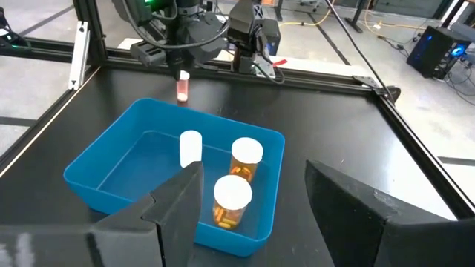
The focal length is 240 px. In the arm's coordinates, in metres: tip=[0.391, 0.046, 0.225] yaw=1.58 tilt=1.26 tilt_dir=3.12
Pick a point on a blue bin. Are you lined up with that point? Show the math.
Blue bin: at (97, 167)
Going straight down, the gripper lands: below the image
Gap right in the image ≈ -0.185 m
Gap up in the image ≈ 0.155 m
Image right, in the arm's axes = (cos(yaw), sin(yaw)) = (cos(1.58), sin(1.58)) = (-0.009, 1.000)
Image up, in the arm's axes = (-sin(yaw), cos(yaw)) = (-1.000, -0.009)
Move = gap right * image right + gap up * image up = -0.185 * (-0.009, 1.000) + 0.155 * (-1.000, -0.009) = (-0.153, -0.186) m
New position = tip + move = (0.391, 0.046) + (-0.153, -0.186) = (0.238, -0.140) m
Length of the move = sqrt((-0.153)^2 + (-0.186)^2) = 0.241 m
Lined up (within 0.02 m)? 0.241 >= 0.02, so no
